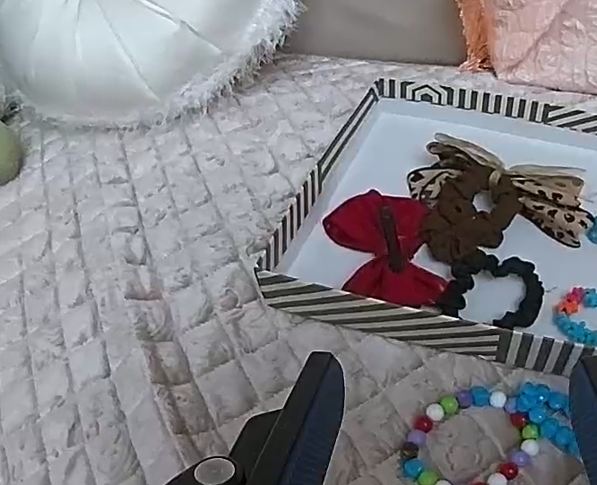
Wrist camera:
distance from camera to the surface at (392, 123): 46.7 centimetres
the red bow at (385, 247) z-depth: 35.0 centimetres
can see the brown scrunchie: Yes
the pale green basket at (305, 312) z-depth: Not in this picture
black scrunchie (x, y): (497, 288)
